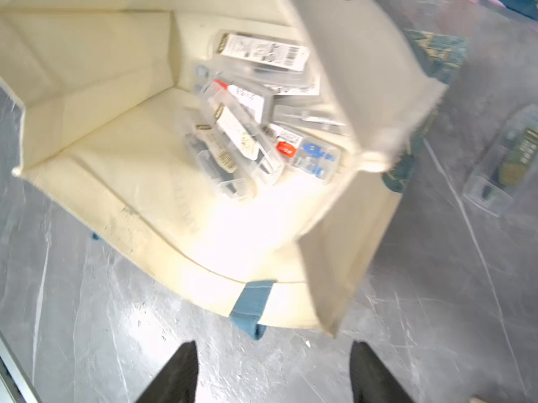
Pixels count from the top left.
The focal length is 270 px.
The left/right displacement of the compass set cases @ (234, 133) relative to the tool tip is 34 millimetres to the left.
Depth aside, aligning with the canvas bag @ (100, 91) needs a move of 139 millimetres to the left and 64 millimetres up.
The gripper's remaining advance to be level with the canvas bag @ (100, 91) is 180 millimetres.
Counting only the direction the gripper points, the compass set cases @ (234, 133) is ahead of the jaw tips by 237 millimetres.
